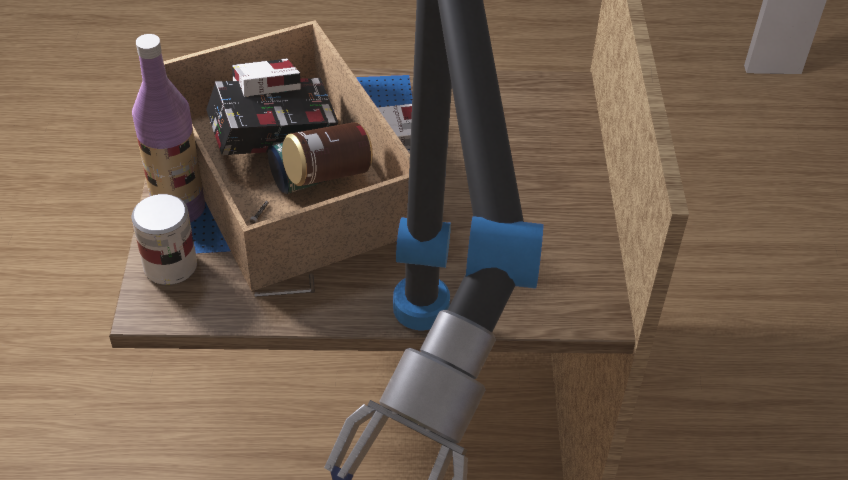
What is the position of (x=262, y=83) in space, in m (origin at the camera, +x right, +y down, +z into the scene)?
(-0.237, -0.230, 1.680)

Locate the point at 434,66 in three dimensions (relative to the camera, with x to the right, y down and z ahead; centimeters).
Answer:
(1.2, -19.3, 127.3)

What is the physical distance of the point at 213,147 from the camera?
5.780 ft

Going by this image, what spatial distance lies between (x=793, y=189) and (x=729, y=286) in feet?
1.219

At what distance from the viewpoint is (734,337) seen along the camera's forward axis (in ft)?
7.923

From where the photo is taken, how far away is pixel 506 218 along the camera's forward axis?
3.301 feet

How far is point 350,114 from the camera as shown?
1758 mm

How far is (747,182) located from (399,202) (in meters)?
1.407

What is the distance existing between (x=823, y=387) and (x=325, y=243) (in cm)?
125.1

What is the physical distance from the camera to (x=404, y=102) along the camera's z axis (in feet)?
6.068

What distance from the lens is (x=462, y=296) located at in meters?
0.994

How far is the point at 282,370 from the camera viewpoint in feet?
7.636

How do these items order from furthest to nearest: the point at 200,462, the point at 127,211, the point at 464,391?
1. the point at 127,211
2. the point at 200,462
3. the point at 464,391

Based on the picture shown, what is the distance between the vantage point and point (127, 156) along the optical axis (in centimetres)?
274.3

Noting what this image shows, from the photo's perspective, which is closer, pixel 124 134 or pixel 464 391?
pixel 464 391

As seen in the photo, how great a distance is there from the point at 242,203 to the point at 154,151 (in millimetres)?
179

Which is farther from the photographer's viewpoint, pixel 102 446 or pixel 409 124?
pixel 102 446
